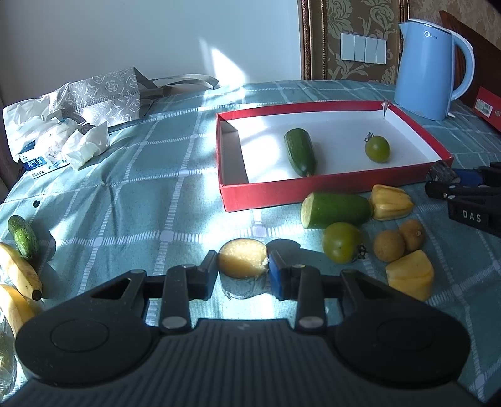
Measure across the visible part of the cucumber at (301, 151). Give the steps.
Physical size ~ 3.1 cm
Edges: (287, 156), (313, 149)
Size in the image = sqrt((313 - 287)**2 + (156 - 149)**2) = 27 px
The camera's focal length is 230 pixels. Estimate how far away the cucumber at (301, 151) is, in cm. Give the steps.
Distance from the camera = focal length * physical size / size in the image = 230 * 3.1 / 27 = 26.4 cm
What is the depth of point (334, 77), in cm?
62.5
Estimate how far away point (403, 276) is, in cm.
14.1
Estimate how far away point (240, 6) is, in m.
0.527
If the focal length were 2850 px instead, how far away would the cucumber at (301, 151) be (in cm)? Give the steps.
Distance from the camera = focal length * physical size / size in the image = 2850 * 3.1 / 27 = 327.2 cm
